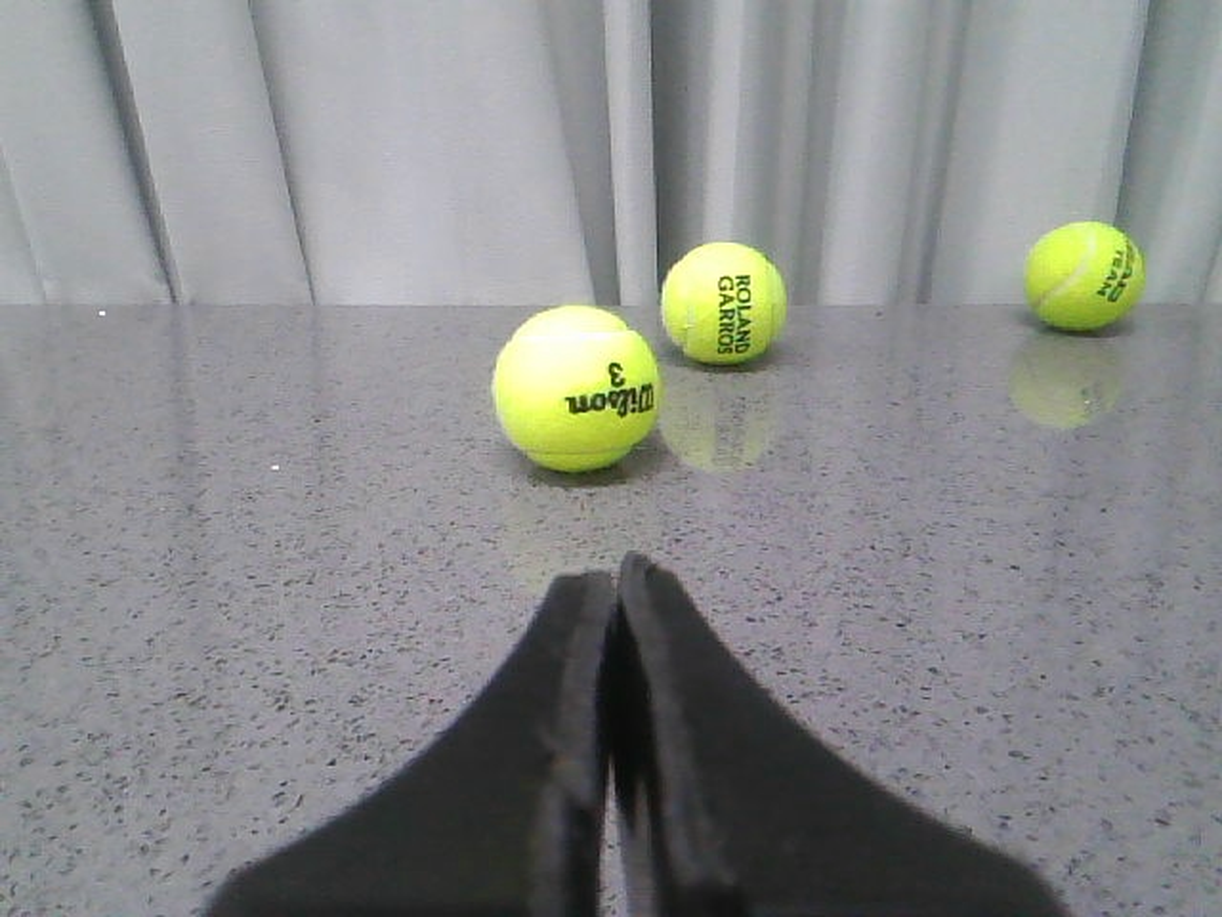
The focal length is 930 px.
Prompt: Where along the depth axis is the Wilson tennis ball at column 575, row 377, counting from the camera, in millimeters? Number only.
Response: 355

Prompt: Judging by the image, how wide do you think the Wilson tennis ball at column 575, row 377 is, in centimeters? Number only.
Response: 7

